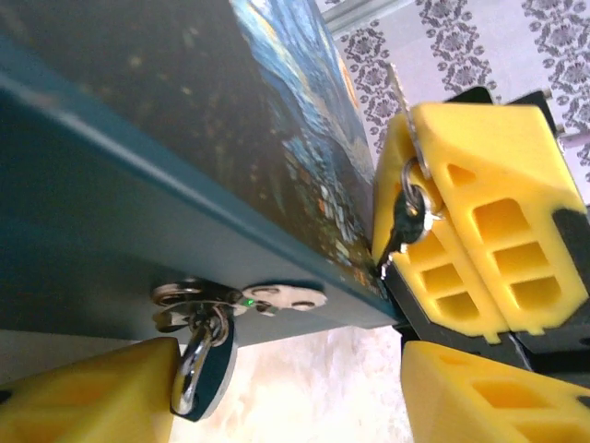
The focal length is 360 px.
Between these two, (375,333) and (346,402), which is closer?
(346,402)

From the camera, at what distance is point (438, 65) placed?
0.591m

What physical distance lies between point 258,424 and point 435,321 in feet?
0.316

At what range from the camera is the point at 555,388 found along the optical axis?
0.067 m

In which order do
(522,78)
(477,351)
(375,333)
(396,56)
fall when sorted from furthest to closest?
(396,56)
(522,78)
(375,333)
(477,351)

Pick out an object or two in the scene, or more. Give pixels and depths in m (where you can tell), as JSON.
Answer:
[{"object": "thin dark grey metal key", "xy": [398, 238], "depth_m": 0.094}, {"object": "small wire ring", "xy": [417, 198]}]

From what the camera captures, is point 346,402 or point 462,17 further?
point 462,17

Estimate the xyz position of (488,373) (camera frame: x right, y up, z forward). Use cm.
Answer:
(4.0, -3.0, 7.2)

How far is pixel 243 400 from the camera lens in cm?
15.3

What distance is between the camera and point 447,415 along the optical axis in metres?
0.069

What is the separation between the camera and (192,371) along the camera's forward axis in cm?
7.7

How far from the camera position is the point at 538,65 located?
1.756 feet

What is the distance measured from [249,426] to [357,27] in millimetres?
669

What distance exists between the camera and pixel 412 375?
0.087 metres

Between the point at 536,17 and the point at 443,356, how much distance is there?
0.661 m

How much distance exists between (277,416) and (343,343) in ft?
0.413

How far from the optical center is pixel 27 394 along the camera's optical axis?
6.3 centimetres

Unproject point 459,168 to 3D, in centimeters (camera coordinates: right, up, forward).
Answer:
(3.9, 1.3, 8.2)
